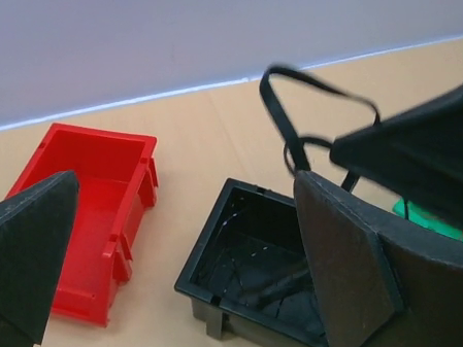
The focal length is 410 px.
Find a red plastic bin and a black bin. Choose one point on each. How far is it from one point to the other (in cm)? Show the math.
Red plastic bin: at (111, 163), depth ≈ 45.4 cm
Black bin: at (244, 278), depth ≈ 39.4 cm
Gap across the image ≈ 18.0 cm
Depth gap = 45.4 - 39.4 = 6.0 cm
Distance = sqrt(gap across the image^2 + depth gap^2) = sqrt(18.0^2 + 6.0^2) = 19.0 cm
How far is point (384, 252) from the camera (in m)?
0.08
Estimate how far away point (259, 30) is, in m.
0.56
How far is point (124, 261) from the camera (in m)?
0.36
